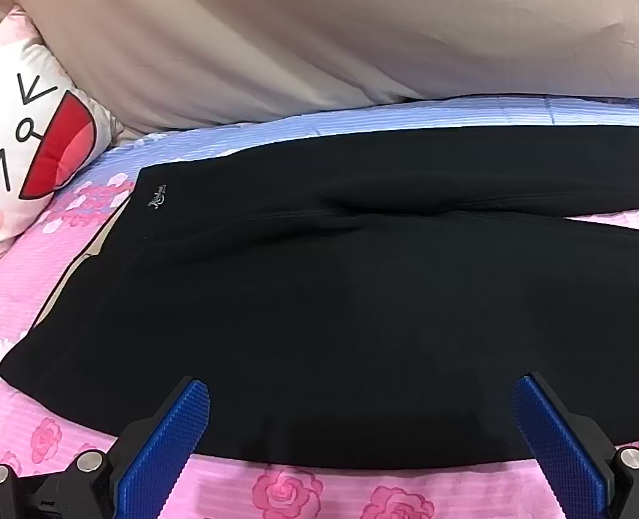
Operator: At what distance from the camera does the spot at pixel (172, 138) appear? Tell me briefly.
Robot: About 57.1 centimeters.
Operator: Camera distance of the spot at pixel (40, 231)? Tell me briefly.
Robot: Its depth is about 45.9 centimeters.
Operator: How far is the spot at pixel (445, 388) from where the picture was taken? Tell me briefly.
Robot: Estimated at 18.4 centimeters.
Operator: Need depth of the spot at pixel (156, 330) from the camera. Tell me briefly.
Robot: Approximately 25.1 centimeters.
Operator: Looking at this photo, is the spot at pixel (494, 500) farther from the camera than the spot at pixel (417, 380)?
Robot: no
Operator: Guess how far the spot at pixel (468, 463) is from the lens. Tell me briefly.
Robot: Somewhere near 15.3 centimeters.
